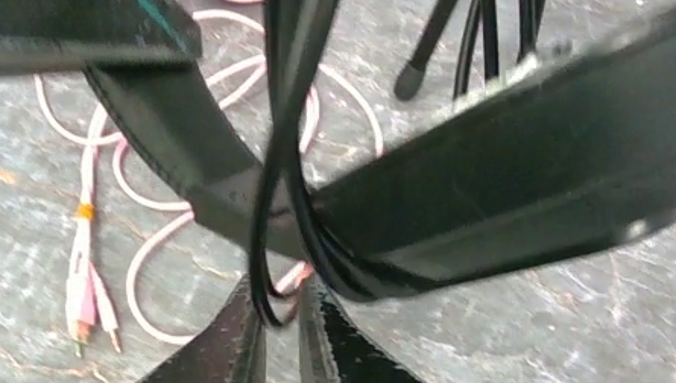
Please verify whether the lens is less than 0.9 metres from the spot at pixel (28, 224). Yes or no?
yes
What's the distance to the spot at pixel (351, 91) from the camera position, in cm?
Around 48.3 centimetres.
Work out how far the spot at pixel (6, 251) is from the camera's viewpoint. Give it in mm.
It's roughly 415 millimetres from the lens.
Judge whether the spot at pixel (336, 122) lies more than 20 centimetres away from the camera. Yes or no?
yes
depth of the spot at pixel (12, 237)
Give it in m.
Estimated at 0.420 metres.
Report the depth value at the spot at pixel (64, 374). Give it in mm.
Roughly 373 millimetres.
